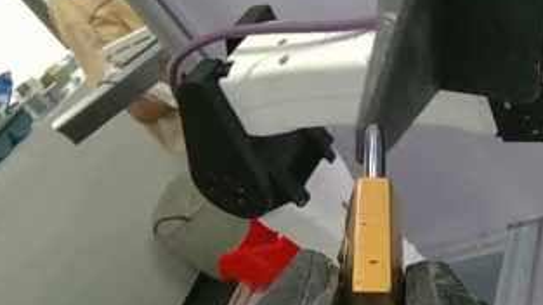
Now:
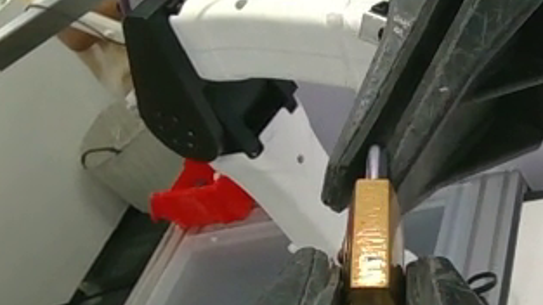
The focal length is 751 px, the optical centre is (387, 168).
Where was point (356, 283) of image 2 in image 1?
moved
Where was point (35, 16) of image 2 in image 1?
[106, 91]
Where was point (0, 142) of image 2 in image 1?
[78, 216]
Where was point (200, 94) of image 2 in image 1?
[249, 150]
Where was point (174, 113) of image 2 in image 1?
[225, 172]
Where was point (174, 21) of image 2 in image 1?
[223, 83]
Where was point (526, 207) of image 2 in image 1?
out of view
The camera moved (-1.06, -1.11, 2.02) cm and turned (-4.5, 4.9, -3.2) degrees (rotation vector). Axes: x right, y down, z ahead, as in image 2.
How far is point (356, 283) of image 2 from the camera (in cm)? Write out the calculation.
In image 1: it moved, so can't triangulate
Depth by eye ≈ 13.0 cm
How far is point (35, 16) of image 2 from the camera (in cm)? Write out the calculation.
In image 1: (106, 91)
Lens distortion: small
With the camera's turn undone = (106, 91) rotated by (4.5, -4.9, 3.2) degrees = (33, 9)
Disparity in y = 9 − 16 = -7 px, too small to triangulate
Depth by eye ≈ 96.2 cm
